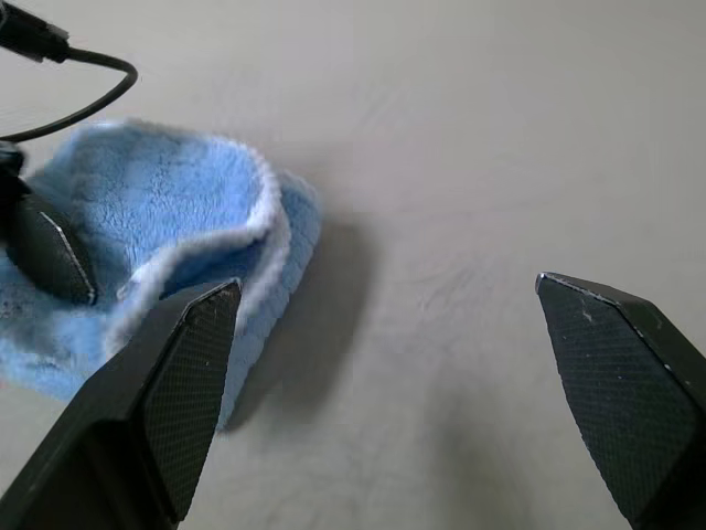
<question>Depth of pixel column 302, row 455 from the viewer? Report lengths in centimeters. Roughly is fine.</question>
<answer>15 cm</answer>
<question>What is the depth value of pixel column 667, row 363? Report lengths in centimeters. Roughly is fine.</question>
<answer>6 cm</answer>
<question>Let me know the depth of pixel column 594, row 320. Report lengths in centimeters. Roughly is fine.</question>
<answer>8 cm</answer>
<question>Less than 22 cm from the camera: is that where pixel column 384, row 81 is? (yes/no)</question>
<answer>no</answer>
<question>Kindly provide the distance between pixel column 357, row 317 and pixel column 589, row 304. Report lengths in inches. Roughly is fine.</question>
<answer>4 in</answer>
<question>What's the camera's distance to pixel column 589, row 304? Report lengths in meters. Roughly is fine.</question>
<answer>0.08 m</answer>
